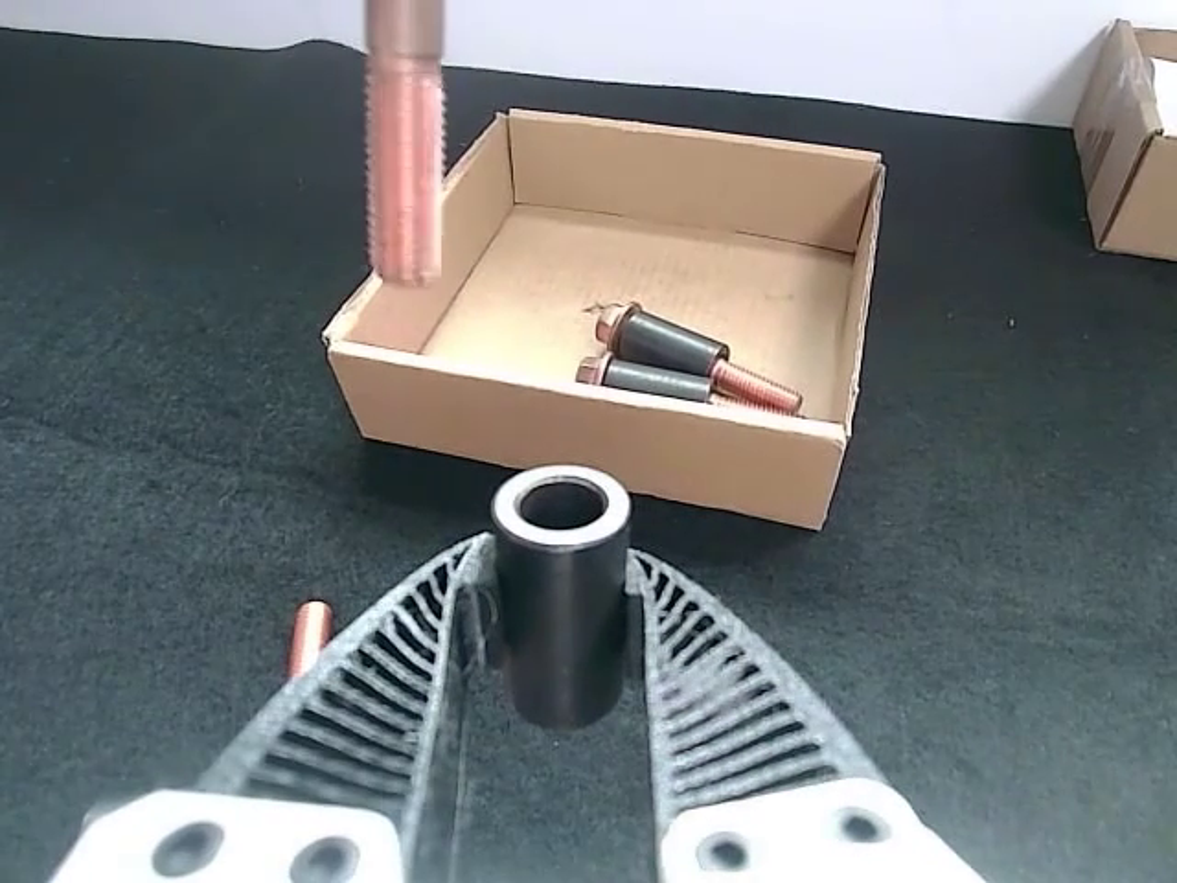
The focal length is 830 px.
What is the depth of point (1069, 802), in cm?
18.5
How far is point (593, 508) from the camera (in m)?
0.120
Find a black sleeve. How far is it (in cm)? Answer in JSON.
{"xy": [558, 606], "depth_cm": 11.2}
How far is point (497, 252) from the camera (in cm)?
32.9
